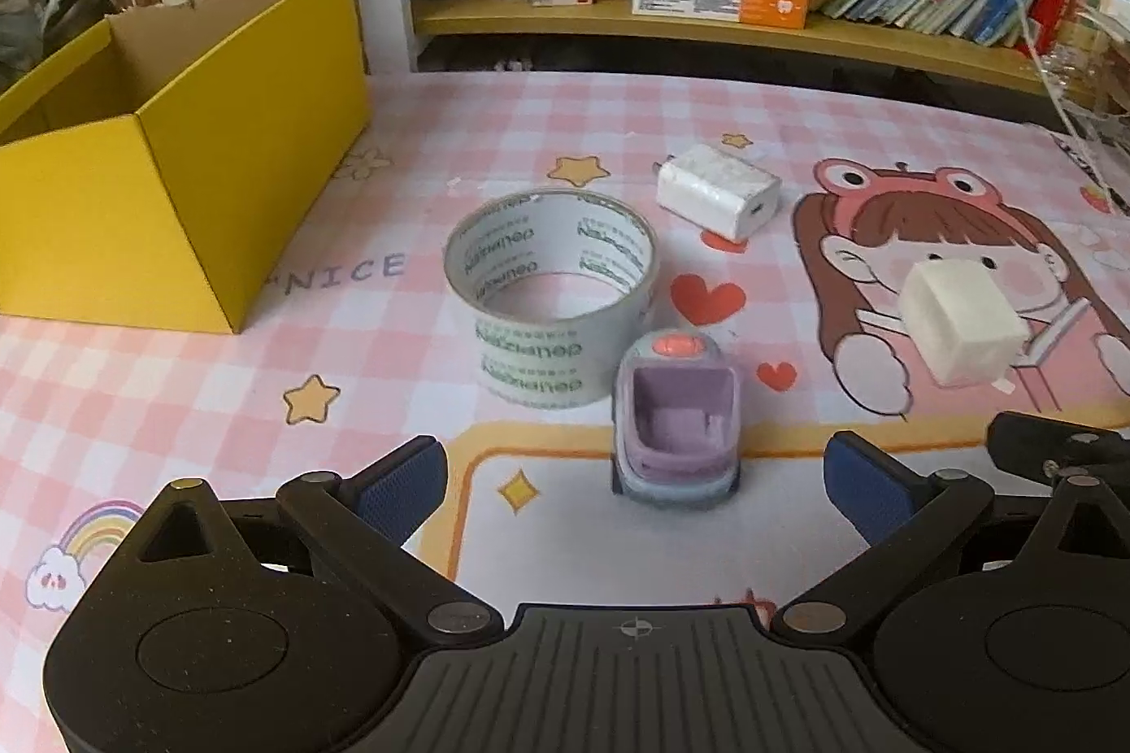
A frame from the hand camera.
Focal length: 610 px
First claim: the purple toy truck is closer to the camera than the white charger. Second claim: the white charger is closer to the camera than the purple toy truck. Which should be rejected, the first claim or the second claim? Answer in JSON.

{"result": "the second claim"}

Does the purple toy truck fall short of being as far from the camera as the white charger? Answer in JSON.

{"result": "yes"}

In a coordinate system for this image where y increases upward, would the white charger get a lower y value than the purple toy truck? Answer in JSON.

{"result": "no"}

